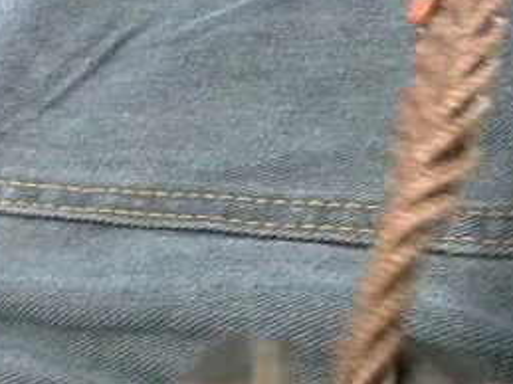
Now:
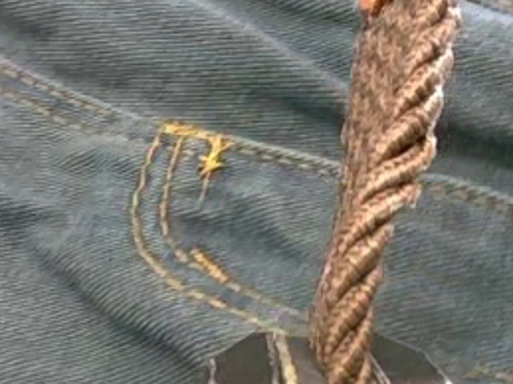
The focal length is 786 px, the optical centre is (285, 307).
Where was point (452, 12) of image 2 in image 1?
moved
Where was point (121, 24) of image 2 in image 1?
out of view
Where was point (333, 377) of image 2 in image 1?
on the gripper
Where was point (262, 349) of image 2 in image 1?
on the gripper
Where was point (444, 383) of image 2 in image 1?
on the gripper
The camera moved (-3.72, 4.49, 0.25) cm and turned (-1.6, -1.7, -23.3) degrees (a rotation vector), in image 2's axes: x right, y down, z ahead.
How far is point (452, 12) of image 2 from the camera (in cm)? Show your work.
Same point in image 1: it moved, so can't triangulate
Depth by eye ≈ 8.3 cm
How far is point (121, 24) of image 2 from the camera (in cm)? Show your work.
Same point in image 1: out of view, so can't triangulate
Depth by eye ≈ 18.0 cm
